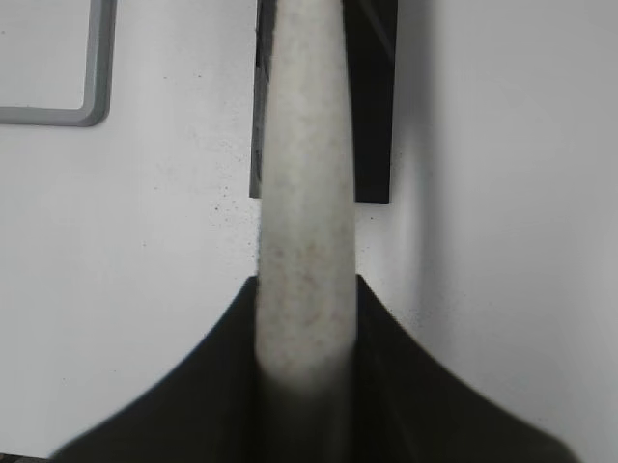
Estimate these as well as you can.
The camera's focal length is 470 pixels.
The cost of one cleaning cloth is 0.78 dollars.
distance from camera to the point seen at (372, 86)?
approx. 260 mm

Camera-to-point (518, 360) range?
approx. 254 mm

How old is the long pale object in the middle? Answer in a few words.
Can't tell from the photo.

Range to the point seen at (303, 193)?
approx. 87 mm

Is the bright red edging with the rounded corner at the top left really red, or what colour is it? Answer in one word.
Grey

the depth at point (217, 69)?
approx. 274 mm

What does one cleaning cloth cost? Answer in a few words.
0.78 dollars

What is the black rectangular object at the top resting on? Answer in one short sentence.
The black rectangular object is on a white surface.

